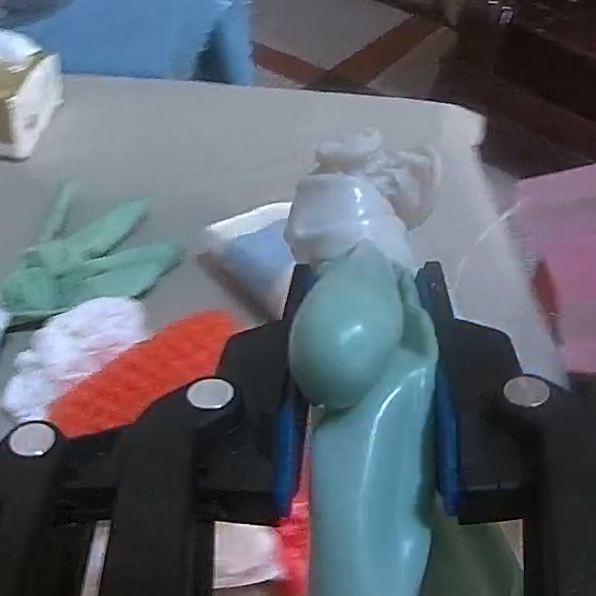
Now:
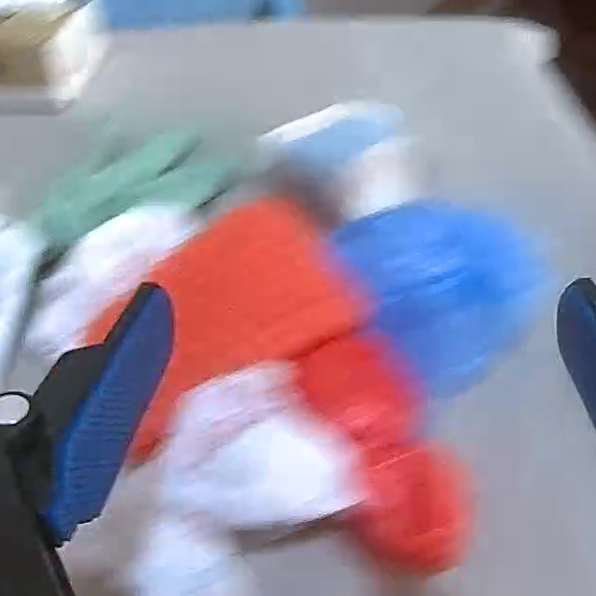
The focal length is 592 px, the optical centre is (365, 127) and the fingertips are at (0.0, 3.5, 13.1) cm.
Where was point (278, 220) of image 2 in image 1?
[227, 325]
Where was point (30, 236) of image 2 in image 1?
[0, 305]
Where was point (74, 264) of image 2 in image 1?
[46, 346]
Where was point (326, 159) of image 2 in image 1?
[270, 260]
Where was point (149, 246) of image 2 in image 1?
[114, 333]
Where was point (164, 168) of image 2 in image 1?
[117, 240]
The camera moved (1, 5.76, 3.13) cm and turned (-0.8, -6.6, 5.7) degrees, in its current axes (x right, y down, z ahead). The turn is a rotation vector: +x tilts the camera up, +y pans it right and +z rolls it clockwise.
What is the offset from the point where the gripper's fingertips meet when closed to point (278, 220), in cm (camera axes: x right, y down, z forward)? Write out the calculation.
Same point in image 1: (227, 325)
Lens distortion: too large to triangulate
Depth ~ 23.6 cm
Right of the camera = (x - centre x) * depth / focal length = (278 - 365) * 23.6 / 592 = -3.5 cm
Down from the camera = (y - centre y) * depth / focal length = (220 - 127) * 23.6 / 592 = 3.7 cm
Offset = (right, down, depth) - fingertips = (-3.5, 3.7, 23.6) - (0.0, 3.5, 13.1) = (-3.5, 0.2, 10.5) cm
If I closed now, would that point be between the fingertips? no
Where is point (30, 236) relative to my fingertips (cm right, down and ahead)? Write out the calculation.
Same point in image 1: (0, 305)
Lens distortion: too large to triangulate
Depth ~ 25.8 cm
Right of the camera ~ -16.8 cm
Down from the camera ~ 5.4 cm
Offset = (right, down, depth) - fingertips = (-16.8, 5.4, 25.8) - (0.0, 3.5, 13.1) = (-16.8, 1.9, 12.7) cm
If I closed now, would that point be between the fingertips? no
